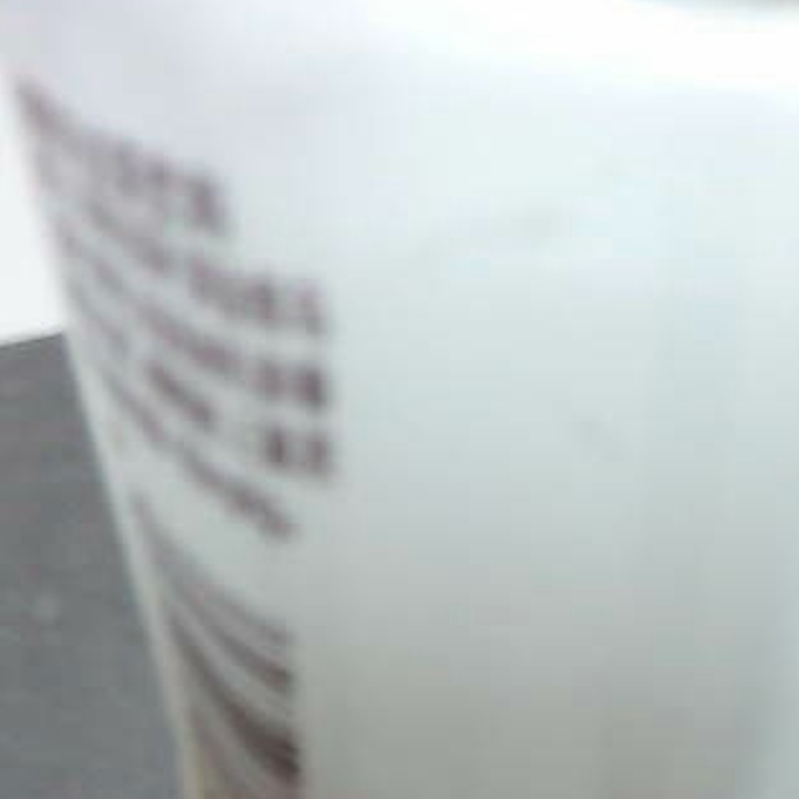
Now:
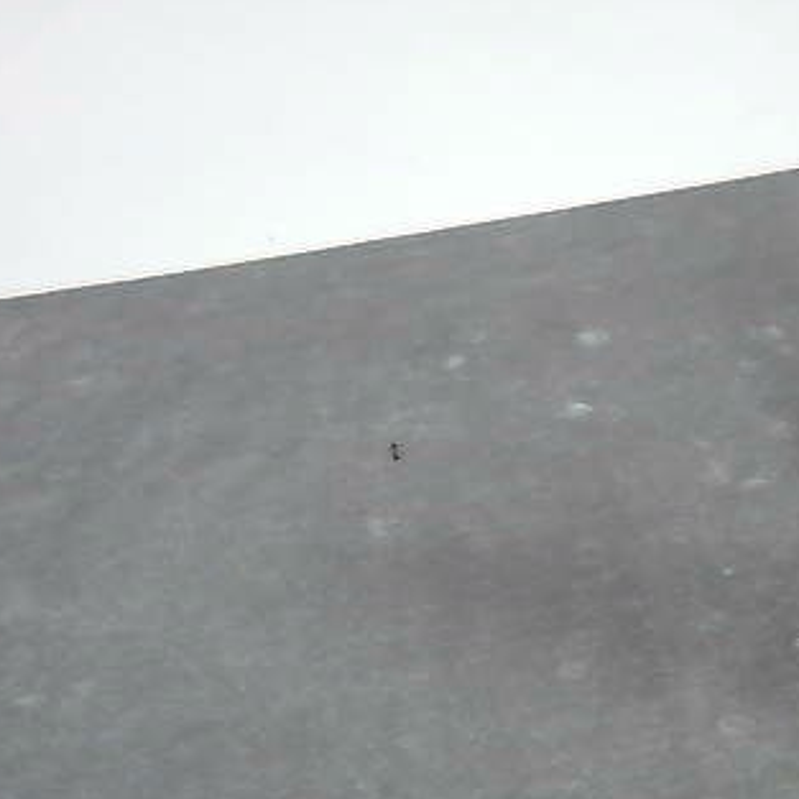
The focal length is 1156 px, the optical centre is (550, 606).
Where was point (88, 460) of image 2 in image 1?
out of view
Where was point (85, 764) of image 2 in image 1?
out of view
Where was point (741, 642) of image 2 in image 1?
out of view
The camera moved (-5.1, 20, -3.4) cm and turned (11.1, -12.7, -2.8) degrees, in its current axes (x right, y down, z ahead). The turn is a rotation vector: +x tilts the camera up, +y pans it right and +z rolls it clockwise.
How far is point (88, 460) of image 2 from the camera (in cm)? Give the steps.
Same point in image 1: out of view, so can't triangulate
Depth by eye ≈ 48.5 cm
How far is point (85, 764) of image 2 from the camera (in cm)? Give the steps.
Same point in image 1: out of view, so can't triangulate
Depth by eye ≈ 32.5 cm
